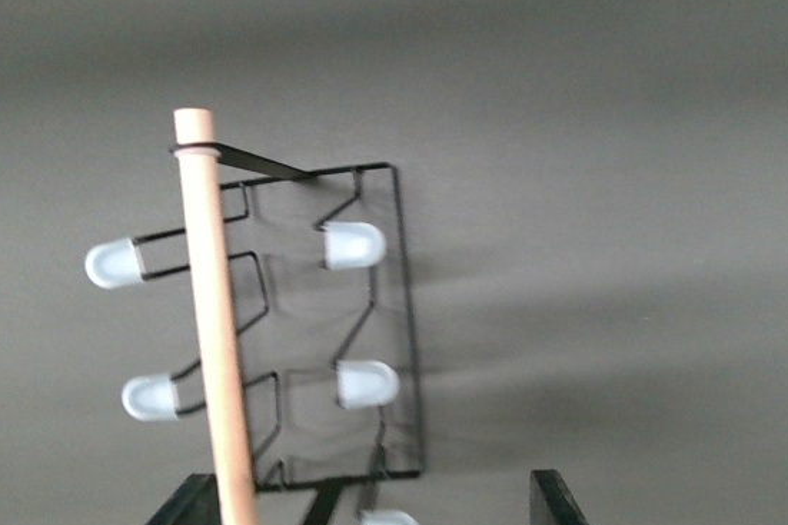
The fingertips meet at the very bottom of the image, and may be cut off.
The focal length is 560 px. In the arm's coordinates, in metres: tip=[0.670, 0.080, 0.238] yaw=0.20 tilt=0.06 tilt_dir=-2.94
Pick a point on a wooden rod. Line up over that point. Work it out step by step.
Wooden rod: pixel (212, 291)
Where the gripper would land: (419, 358)
Offset right in the image ≈ -0.065 m
Offset up in the image ≈ 0.063 m
Image right, in the arm's axes = (cos(yaw), sin(yaw)) = (cos(0.20), sin(0.20)) = (0.980, 0.199)
Image up, in the arm's axes = (-sin(yaw), cos(yaw)) = (-0.199, 0.980)
Move = offset right * image right + offset up * image up = -0.065 * (0.980, 0.199) + 0.063 * (-0.199, 0.980) = (-0.076, 0.049) m
Target = tip + move = (0.670, 0.080) + (-0.076, 0.049) = (0.594, 0.129) m
Distance to move = sqrt((-0.076)^2 + 0.049^2) = 0.090 m
Lined up already (within 0.02 m)? 0.090 >= 0.02, so no
